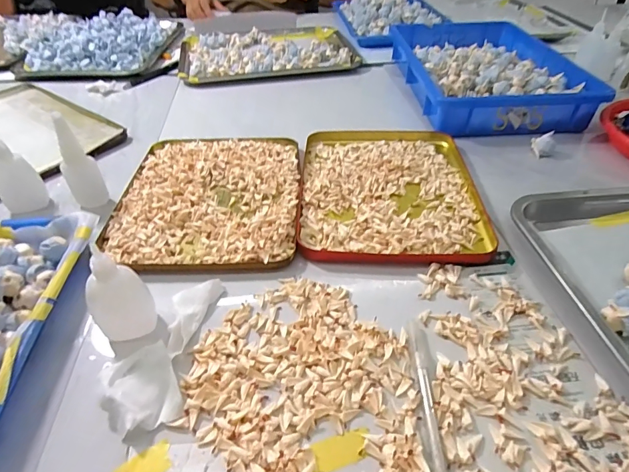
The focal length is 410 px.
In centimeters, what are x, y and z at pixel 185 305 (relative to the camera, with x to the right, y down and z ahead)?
(-11.0, 5.9, 34.7)

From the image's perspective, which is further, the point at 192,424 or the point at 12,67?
the point at 12,67

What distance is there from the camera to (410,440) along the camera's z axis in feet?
0.879

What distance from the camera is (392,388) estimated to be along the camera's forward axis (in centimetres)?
30.0

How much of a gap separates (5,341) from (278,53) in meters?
0.668

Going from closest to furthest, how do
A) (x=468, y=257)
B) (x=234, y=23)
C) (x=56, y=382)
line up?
(x=56, y=382), (x=468, y=257), (x=234, y=23)

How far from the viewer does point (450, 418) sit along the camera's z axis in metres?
0.278

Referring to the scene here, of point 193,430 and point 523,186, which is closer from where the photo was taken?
point 193,430

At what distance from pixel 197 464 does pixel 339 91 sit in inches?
24.78

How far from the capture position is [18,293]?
33.7 cm

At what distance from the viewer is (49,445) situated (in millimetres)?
278

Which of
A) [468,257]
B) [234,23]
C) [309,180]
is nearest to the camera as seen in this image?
[468,257]

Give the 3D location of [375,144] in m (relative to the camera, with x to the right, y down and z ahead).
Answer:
(0.085, -0.127, 0.561)

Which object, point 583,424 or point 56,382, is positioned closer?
point 583,424

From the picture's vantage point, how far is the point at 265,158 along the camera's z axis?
514 mm

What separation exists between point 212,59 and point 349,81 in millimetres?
264

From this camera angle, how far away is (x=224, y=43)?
2.842 feet

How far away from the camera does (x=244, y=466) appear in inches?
10.14

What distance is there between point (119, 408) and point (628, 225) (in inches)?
19.76

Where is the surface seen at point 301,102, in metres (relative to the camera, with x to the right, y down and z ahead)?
(-0.023, -0.231, 0.702)

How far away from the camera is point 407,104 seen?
712mm

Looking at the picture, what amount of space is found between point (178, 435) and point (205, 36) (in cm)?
84.3

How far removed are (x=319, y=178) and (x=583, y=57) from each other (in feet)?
2.005
